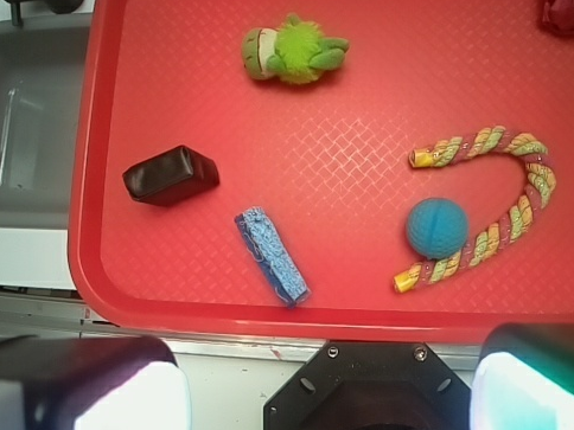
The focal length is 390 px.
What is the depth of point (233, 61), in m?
0.306
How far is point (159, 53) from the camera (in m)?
0.308
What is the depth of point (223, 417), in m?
0.286
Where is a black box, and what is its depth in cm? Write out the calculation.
Pixel: (172, 175)
Edges: (130, 195), (212, 160)
Span in the image = √((212 - 130)² + (195 - 160)²) = 89 px
Actual span ≈ 6.0 cm
Depth = focal length × actual span / span in the image = 390 × 6.0 / 89 = 26.3 cm
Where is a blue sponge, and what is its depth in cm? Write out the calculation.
Pixel: (272, 256)
Edges: (247, 211), (297, 302)
Span in the image = √((297 - 247)² + (302 - 211)²) = 104 px
Actual span ≈ 7.1 cm
Depth = focal length × actual span / span in the image = 390 × 7.1 / 104 = 26.6 cm
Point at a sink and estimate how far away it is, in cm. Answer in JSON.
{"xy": [11, 121], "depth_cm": 31.3}
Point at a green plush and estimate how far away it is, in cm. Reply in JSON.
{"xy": [295, 52], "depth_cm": 26.8}
